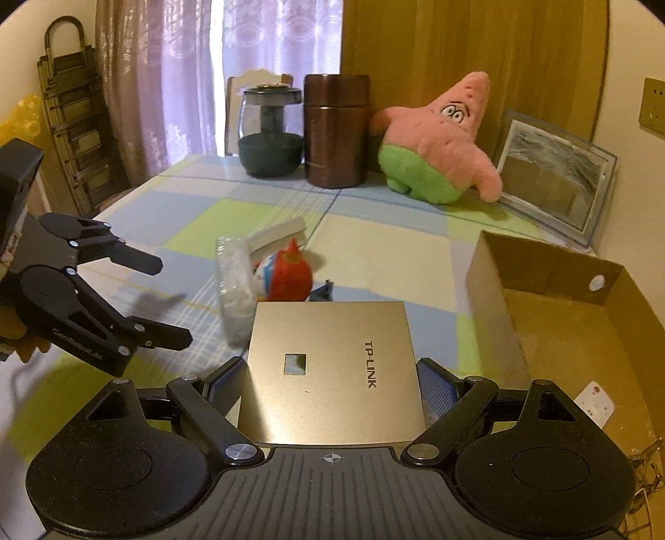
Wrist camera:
Query: What distance separates pixel [249, 87] from the camera?
Result: 42.0 in.
Query: Depth estimate for pixel [256, 98], please.
Result: 17.3 in.
Query: Tell me whether pixel [524, 102] is closer to the camera than pixel [198, 300]. (Y/N)
Result: N.
Query: What's the range from the camera to pixel [419, 90]?
Result: 17.7 in.
Query: What is the direct line distance between pixel [524, 102] and pixel [298, 357]?
Result: 22.5 in.
Query: Give me the depth of pixel [491, 126].
Result: 17.6 in.
Query: distance camera pixel [298, 357]
Result: 5.6 in.
Query: What's the length of the vector from pixel [256, 98] to pixel [419, 90]?
Result: 11.1 in.
